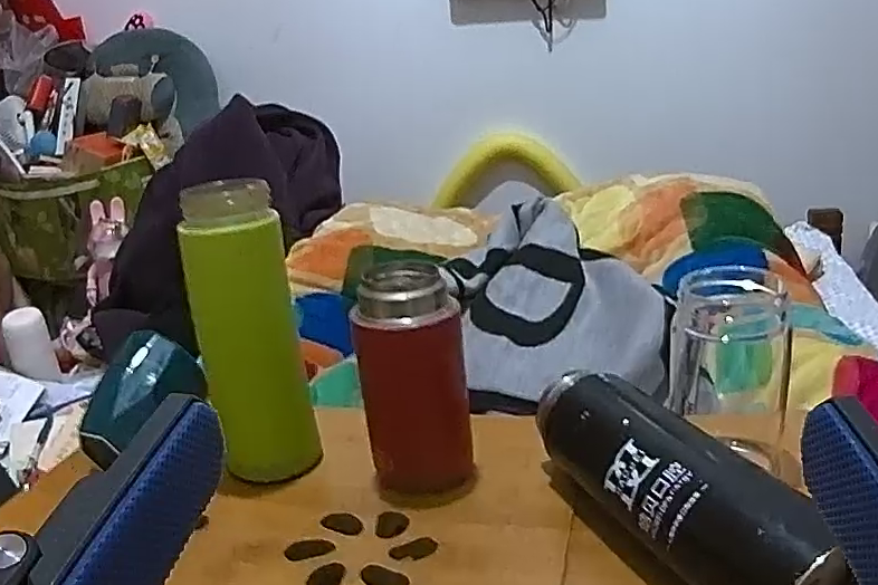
In the frame, the green bottle at (232, 252) relative to the tall black cup is on the left.
The photo shows the green bottle at (232, 252), relative to the red bottle at (407, 314), on the left.
The tall black cup is the target; the vertical direction the green bottle at (232, 252) needs to travel in the image is down.
Vertical direction in the photo, the tall black cup to the red bottle at (407, 314): up.
the depth move for the red bottle at (407, 314) to reach the tall black cup, relative to the camera, is closer
the depth move for the tall black cup to reach the green bottle at (232, 252), relative to the camera, is farther
